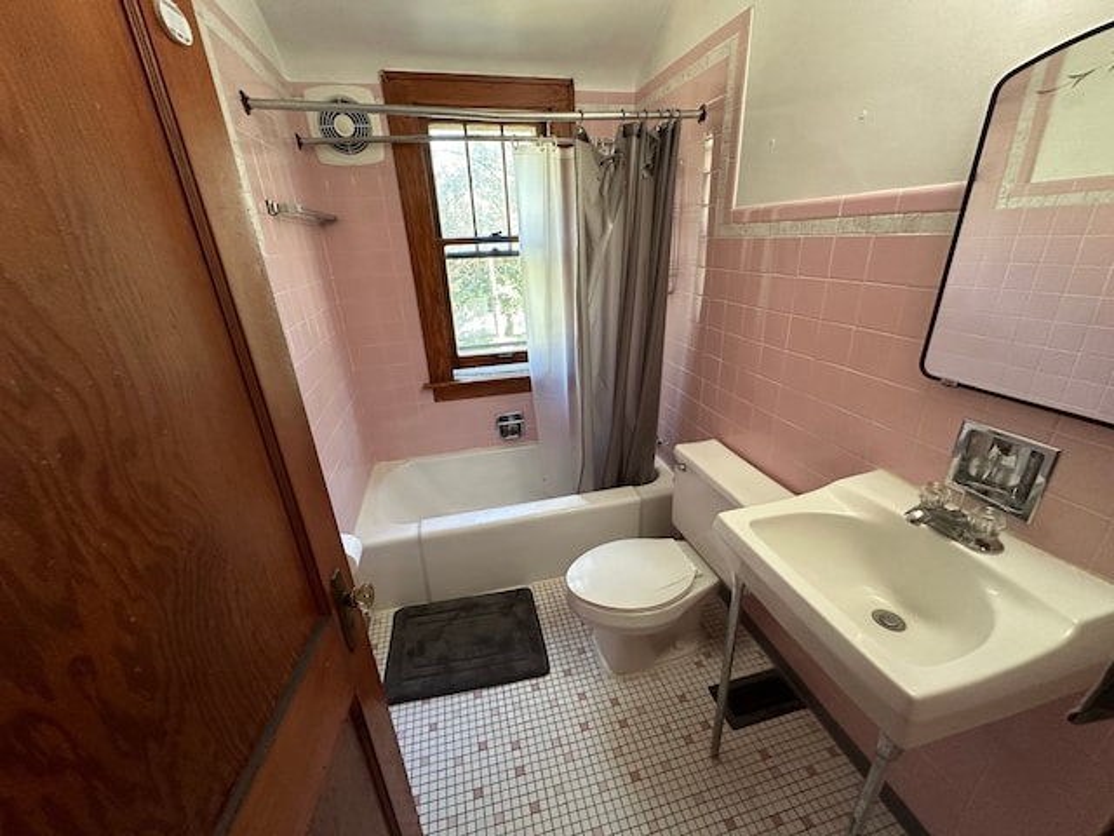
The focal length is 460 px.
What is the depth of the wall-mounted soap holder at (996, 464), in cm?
91.0
